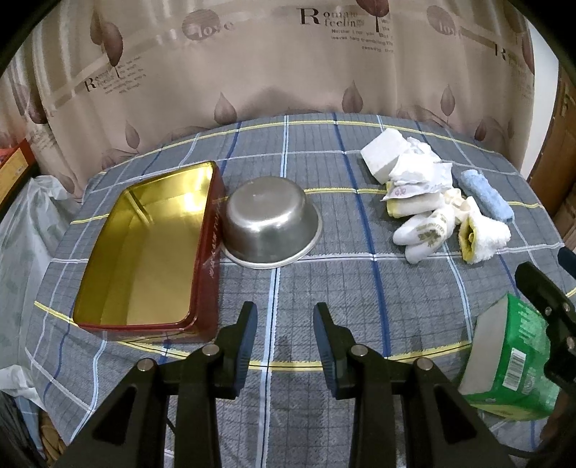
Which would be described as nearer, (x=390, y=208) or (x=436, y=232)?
(x=436, y=232)

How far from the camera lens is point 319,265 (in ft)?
0.741

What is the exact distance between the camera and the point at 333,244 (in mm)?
240

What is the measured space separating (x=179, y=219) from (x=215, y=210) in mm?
81

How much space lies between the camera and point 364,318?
18.6 cm

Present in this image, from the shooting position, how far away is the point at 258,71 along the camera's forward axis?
1.134ft

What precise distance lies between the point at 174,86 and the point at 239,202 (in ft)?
1.258

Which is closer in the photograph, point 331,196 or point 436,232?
point 436,232

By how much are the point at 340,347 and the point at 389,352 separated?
121 millimetres

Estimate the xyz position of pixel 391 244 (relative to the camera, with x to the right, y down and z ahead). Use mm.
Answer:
(123, -5, 232)

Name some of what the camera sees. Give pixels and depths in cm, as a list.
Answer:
- upturned steel bowl [269, 227]: 21.8 cm

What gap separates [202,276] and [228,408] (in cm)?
11.9

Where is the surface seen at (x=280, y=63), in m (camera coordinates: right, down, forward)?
(-0.006, -0.376, 0.335)

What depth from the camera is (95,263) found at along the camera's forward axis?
215mm

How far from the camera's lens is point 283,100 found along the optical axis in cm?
40.5

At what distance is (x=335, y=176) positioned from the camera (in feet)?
1.025

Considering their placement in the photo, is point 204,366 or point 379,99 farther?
point 379,99

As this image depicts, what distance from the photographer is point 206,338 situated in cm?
18.0
